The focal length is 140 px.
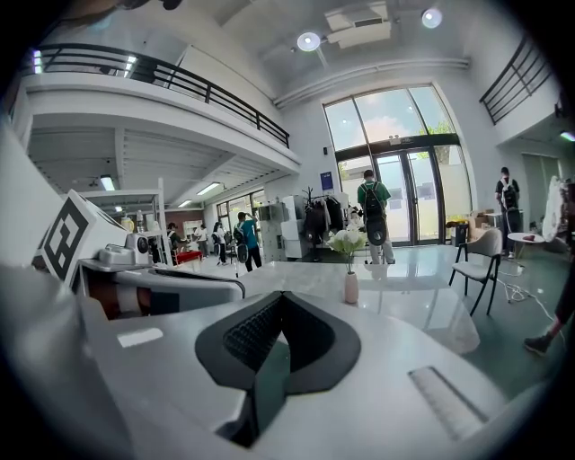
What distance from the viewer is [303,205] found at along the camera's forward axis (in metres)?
3.735

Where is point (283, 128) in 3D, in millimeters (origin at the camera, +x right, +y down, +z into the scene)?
(-96, -3127, 3736)

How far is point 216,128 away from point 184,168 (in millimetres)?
1643

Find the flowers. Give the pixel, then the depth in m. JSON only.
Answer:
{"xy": [349, 240], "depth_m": 0.464}

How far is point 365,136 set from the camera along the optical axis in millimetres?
2889

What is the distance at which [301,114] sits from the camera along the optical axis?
346.0cm

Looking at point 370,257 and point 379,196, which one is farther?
point 370,257

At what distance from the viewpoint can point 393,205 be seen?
112.27 inches

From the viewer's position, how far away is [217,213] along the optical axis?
505.9 cm

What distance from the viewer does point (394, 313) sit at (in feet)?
1.123

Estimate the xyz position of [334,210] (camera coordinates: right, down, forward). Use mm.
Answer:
(1160, -394, 3156)

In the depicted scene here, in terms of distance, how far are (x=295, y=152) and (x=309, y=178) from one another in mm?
953

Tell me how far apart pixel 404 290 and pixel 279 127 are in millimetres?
4233

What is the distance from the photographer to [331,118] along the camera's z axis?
3.269 metres

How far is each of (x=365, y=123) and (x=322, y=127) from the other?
1169mm

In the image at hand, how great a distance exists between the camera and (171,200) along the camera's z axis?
14.398ft

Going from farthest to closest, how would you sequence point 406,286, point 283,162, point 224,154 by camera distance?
point 283,162, point 224,154, point 406,286

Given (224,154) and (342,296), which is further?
(224,154)
